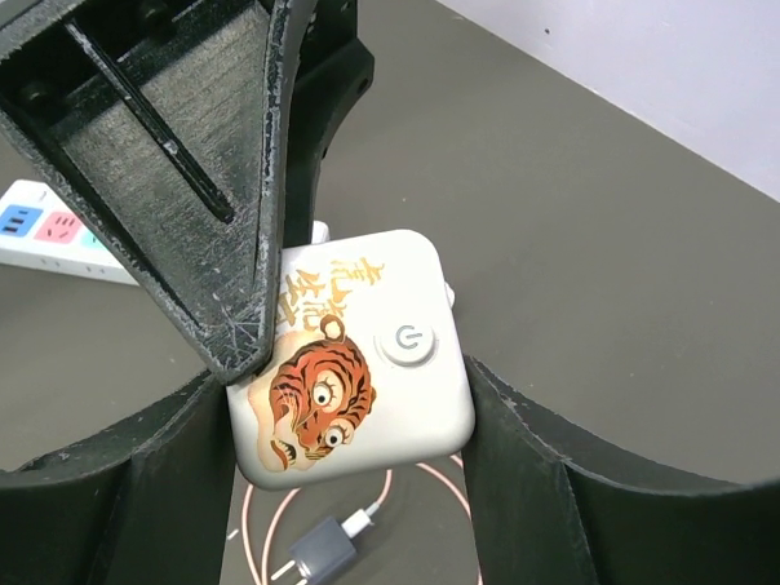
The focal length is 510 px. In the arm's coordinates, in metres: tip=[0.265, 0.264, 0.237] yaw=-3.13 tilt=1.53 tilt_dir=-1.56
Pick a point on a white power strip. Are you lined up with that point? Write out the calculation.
White power strip: at (29, 230)
Spot straight below the gripper: (354, 367)
Error right in the picture: about -0.282 m
Error up in the picture: about 0.238 m
Picture right, in the arm's axes = (cos(yaw), sin(yaw)) = (cos(-3.13), sin(-3.13)) = (-1.000, -0.012)
Picture up, in the arm's axes = (-sin(yaw), cos(yaw)) = (0.012, -1.000)
Move = error right * picture right + error up * picture up = -0.282 * (-1.000, -0.012) + 0.238 * (0.012, -1.000) = (0.285, -0.235) m
Goal = tip + move = (0.265, 0.264) + (0.285, -0.235) = (0.550, 0.029) m
Distance to move = sqrt(0.285^2 + (-0.235)^2) = 0.369 m
Lined up (within 0.02 m)? 0.369 >= 0.02, so no
